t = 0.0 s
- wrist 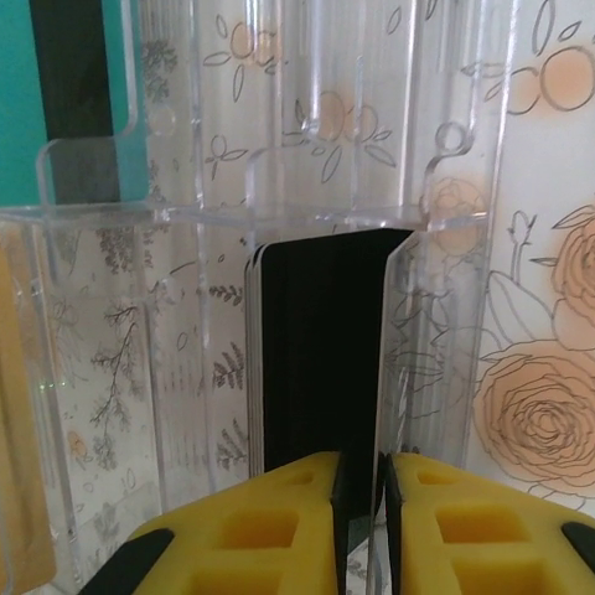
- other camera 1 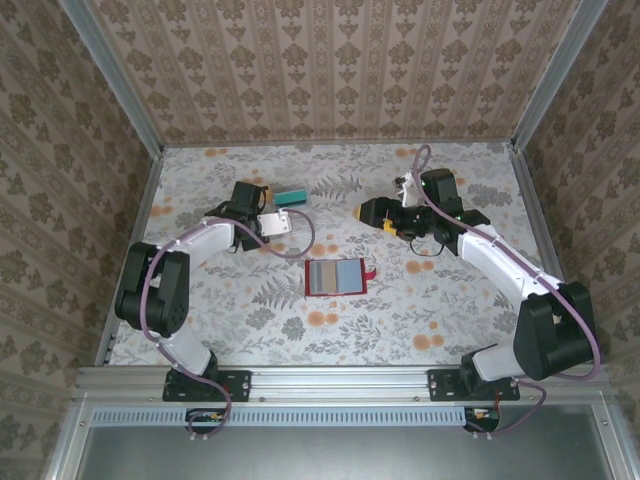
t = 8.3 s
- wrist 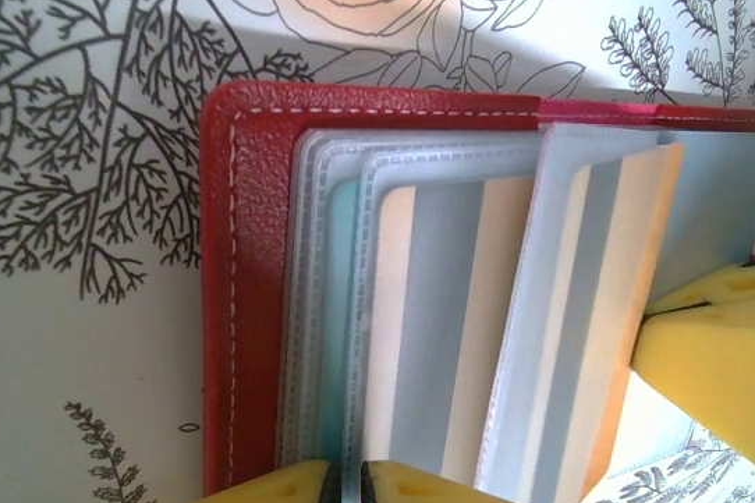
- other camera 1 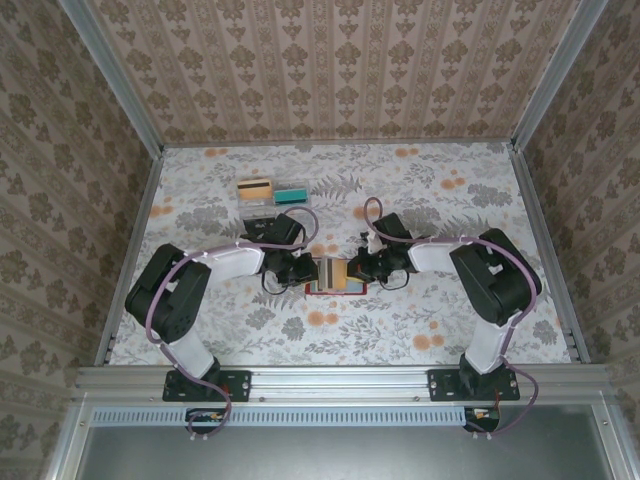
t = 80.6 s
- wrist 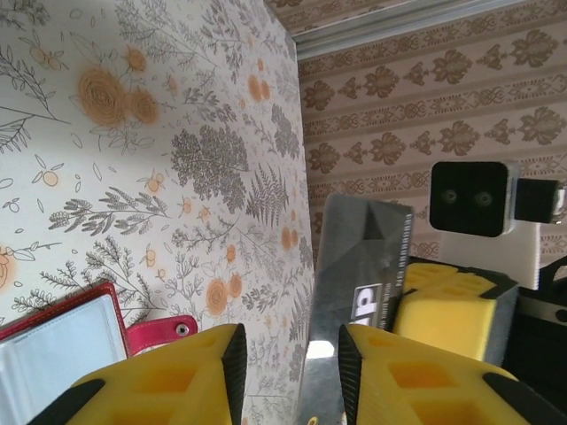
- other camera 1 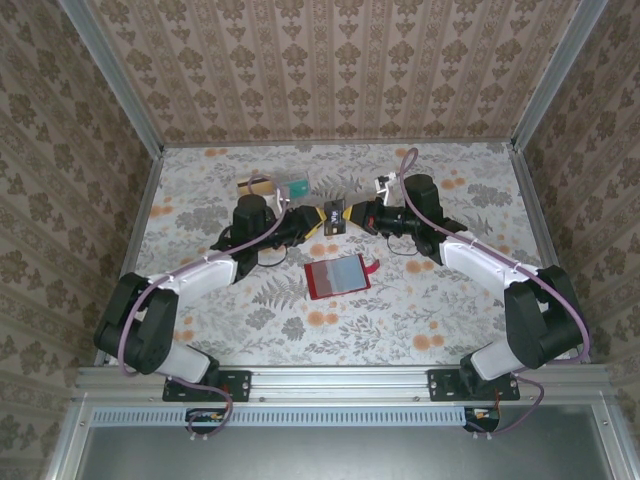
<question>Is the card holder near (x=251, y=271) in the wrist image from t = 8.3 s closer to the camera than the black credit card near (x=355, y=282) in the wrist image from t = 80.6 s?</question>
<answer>yes</answer>
